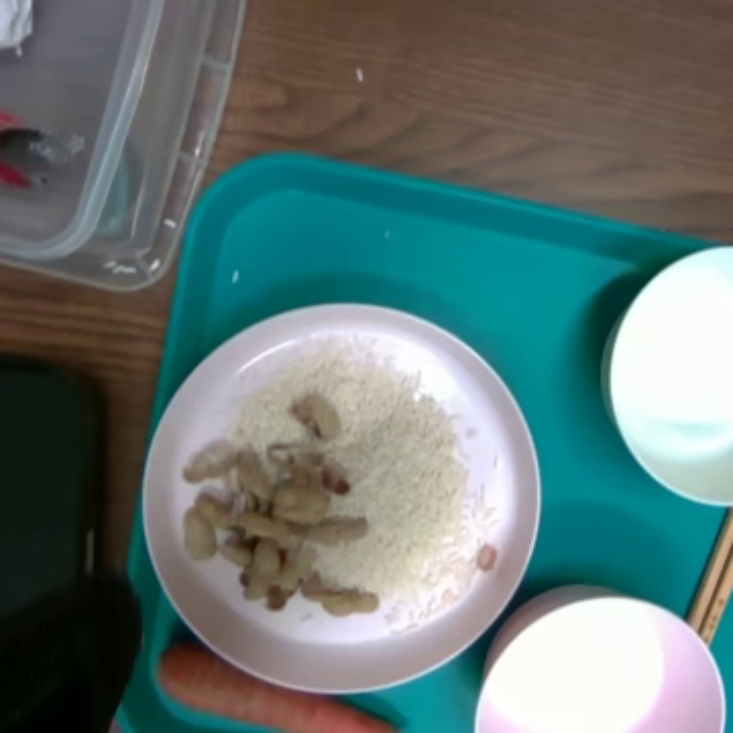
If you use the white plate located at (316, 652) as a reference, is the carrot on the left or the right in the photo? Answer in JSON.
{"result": "left"}

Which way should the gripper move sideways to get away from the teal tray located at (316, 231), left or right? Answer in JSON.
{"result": "right"}

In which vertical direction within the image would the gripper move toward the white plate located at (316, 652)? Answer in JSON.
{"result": "down"}

